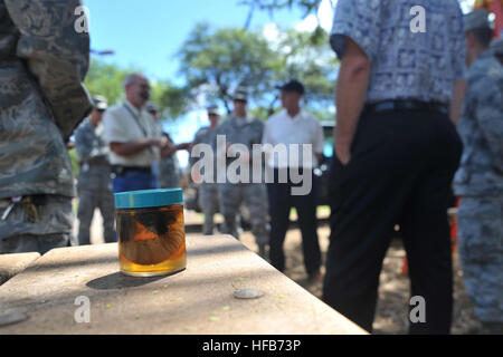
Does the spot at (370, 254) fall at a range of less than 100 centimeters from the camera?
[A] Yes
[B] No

[B]

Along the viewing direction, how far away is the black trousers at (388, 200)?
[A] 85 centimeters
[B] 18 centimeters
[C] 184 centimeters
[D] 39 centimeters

[C]

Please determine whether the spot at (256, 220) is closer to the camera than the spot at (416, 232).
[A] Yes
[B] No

[B]

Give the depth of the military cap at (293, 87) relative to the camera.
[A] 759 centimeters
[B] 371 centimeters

[B]

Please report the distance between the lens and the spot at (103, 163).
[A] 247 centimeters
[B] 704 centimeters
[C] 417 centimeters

[C]

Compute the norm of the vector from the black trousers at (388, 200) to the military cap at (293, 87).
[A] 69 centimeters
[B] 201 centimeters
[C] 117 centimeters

[B]

